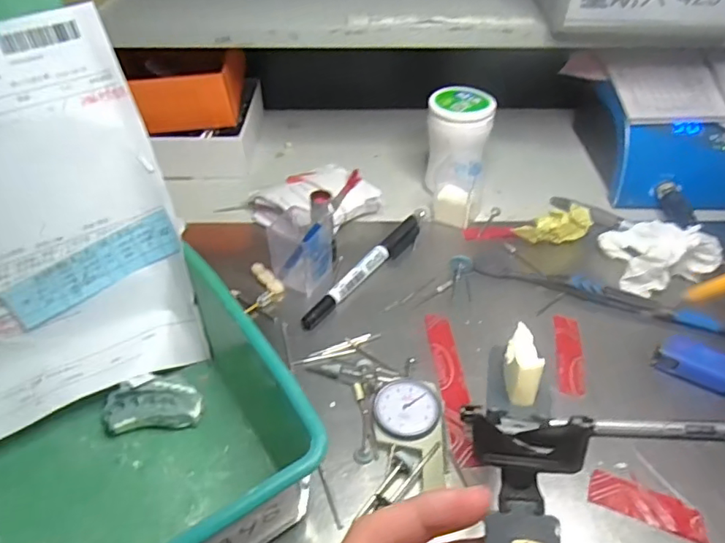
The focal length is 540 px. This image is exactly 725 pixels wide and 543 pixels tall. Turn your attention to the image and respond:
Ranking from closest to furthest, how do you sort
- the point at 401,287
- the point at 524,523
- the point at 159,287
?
the point at 524,523 → the point at 159,287 → the point at 401,287

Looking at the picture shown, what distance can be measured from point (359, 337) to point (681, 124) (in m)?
0.33

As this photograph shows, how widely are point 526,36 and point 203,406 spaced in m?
0.36

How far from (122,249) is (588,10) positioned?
1.185ft

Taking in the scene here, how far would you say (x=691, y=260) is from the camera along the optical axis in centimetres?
40.1

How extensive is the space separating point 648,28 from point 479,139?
0.14 m

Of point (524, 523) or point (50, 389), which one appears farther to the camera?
point (50, 389)

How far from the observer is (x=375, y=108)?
0.65 m

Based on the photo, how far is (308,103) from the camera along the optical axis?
2.091 ft

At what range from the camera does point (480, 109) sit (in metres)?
0.44

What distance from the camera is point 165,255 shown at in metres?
0.33

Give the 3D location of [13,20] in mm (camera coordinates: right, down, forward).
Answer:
(-173, -124, 270)

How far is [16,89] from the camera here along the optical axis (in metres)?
0.27

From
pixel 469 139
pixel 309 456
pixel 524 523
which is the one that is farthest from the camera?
pixel 469 139

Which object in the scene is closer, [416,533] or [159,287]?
[416,533]

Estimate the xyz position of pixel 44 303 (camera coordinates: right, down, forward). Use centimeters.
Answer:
(-17.8, 1.8, 30.5)

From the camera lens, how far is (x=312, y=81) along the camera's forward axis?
0.63 m

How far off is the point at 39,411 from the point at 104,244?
96mm

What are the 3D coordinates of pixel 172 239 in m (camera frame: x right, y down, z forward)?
(-0.114, -0.020, 0.326)

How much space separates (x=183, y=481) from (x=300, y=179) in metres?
0.27

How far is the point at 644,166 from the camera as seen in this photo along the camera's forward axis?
0.47 metres

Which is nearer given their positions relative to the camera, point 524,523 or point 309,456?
point 524,523

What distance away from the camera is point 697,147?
460 mm
